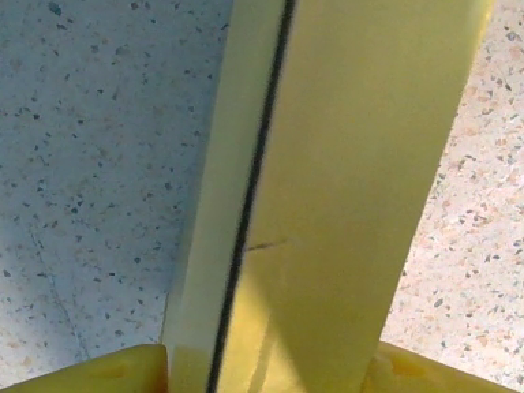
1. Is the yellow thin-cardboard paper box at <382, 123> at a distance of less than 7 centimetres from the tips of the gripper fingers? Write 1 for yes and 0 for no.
1
